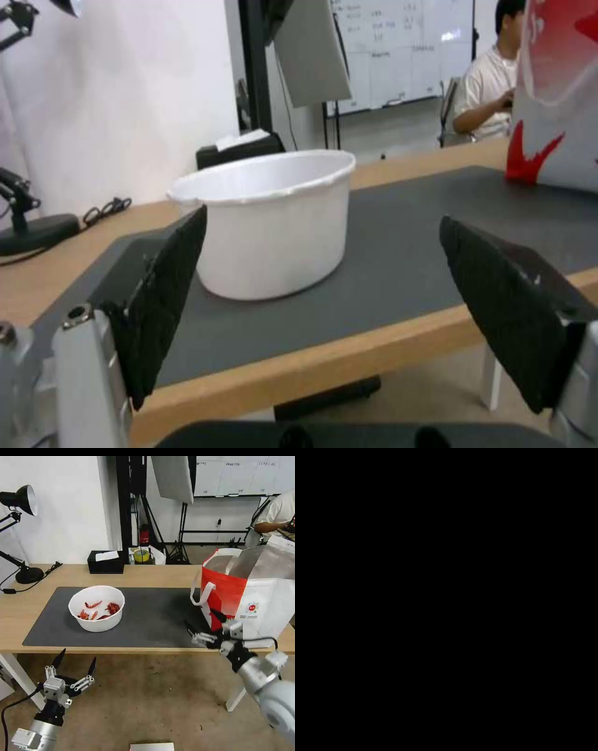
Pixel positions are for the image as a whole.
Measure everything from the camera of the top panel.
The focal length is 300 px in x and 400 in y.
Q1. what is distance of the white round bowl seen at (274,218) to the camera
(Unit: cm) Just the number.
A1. 28.8

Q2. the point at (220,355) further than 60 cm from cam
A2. no

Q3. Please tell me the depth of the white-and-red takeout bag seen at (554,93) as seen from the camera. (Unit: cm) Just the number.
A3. 43.1

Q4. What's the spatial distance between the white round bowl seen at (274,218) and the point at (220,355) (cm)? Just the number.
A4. 10.5

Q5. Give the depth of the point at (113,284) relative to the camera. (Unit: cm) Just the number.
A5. 8.3

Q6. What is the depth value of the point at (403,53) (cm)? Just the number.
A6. 293.5

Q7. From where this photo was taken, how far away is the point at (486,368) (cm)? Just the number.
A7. 112.5

